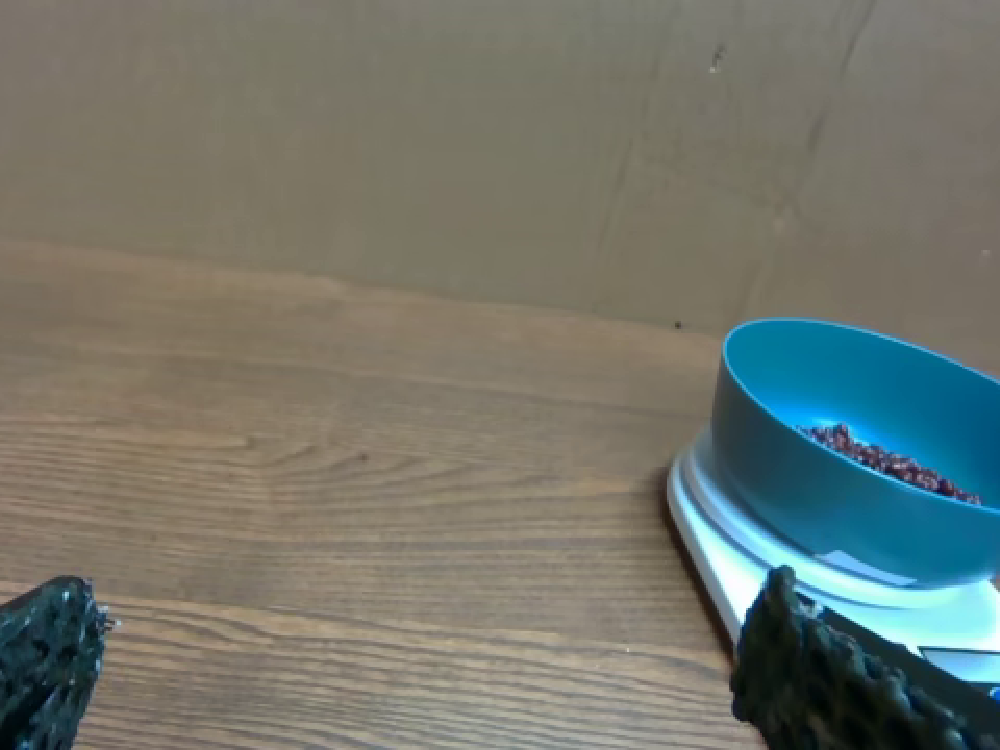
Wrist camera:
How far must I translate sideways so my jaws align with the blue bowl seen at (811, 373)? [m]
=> Just about 0.229 meters to the right.
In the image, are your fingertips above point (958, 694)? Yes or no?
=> Yes.
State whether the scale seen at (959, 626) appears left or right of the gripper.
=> It's right for the scale seen at (959, 626).
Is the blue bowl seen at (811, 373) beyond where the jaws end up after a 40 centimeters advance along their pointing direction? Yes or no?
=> No
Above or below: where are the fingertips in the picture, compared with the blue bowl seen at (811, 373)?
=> In the picture, the fingertips are below the blue bowl seen at (811, 373).
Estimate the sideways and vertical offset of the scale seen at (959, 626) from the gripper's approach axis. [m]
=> You'd move 0.246 meters to the right and 0.169 meters down.
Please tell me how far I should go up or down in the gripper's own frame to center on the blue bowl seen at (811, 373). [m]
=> You'd move 0.104 meters down.
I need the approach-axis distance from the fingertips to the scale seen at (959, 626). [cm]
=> Approximately 15.9 centimeters.
